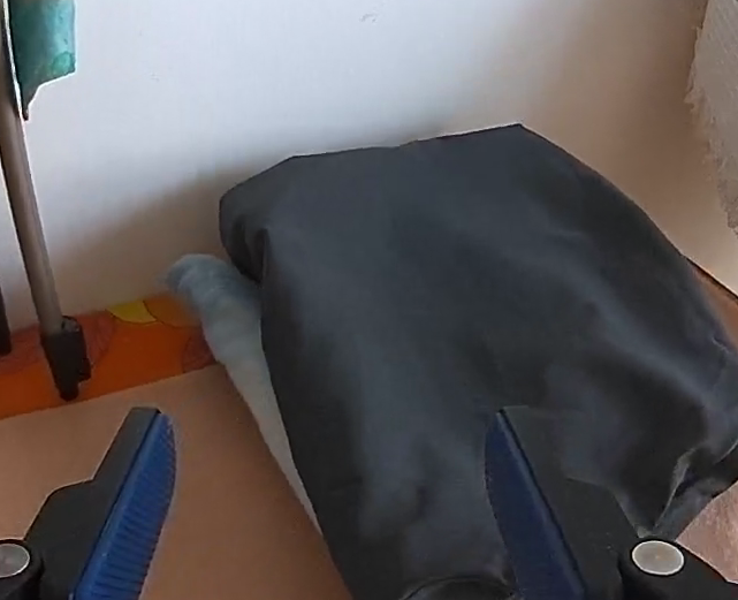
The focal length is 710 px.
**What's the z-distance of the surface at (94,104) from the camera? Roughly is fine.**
I'd say 14 in.

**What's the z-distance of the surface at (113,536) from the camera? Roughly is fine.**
I'd say 3 in.

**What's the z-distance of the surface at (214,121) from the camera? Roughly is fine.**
I'd say 16 in.

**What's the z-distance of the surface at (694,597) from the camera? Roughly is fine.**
I'd say 3 in.

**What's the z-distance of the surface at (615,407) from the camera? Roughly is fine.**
I'd say 13 in.

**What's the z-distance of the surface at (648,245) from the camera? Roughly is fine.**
I'd say 15 in.

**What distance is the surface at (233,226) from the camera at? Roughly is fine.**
That's 15 in.

